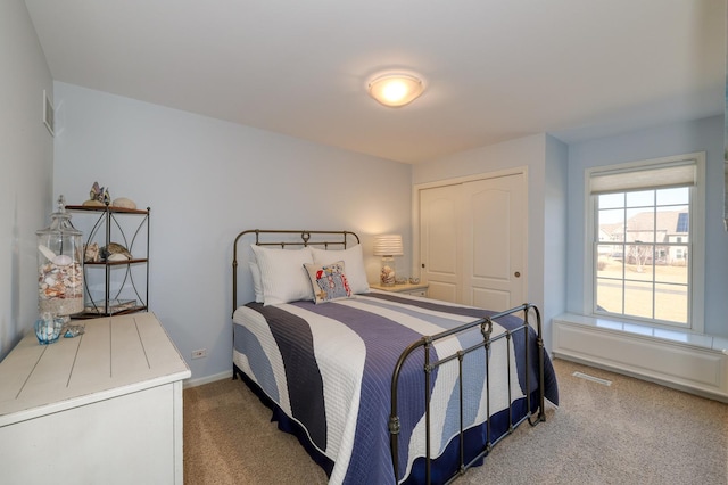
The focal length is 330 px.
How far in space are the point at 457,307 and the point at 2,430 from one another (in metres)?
2.39

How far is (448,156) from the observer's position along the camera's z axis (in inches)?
167

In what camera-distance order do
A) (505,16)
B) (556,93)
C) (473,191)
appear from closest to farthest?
(505,16) < (556,93) < (473,191)

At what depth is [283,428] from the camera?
211cm

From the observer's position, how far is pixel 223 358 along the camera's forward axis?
9.96ft

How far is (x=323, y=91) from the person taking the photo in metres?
2.44

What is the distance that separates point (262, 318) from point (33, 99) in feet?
5.98

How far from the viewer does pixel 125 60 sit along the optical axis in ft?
6.75

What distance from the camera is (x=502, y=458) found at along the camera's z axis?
1936 mm

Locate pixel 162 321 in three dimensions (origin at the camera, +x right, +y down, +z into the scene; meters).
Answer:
(-1.67, 0.66, 2.72)

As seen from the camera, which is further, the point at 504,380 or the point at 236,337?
the point at 236,337

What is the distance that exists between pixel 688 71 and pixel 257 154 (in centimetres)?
336

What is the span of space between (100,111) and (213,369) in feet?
7.48

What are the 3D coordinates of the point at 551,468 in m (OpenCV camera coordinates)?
(1.05, 1.27, 1.84)

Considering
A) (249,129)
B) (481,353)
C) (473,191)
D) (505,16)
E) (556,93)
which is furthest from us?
(473,191)

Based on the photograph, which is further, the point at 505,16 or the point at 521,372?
the point at 521,372

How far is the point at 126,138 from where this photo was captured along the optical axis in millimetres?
2570

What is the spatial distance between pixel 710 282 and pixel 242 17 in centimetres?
421

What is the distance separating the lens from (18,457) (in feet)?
2.94

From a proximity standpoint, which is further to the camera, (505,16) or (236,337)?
(236,337)

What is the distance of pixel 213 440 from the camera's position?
6.95ft

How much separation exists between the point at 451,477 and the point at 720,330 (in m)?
2.99

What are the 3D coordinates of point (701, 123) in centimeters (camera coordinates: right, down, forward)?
(302, -106, 294)
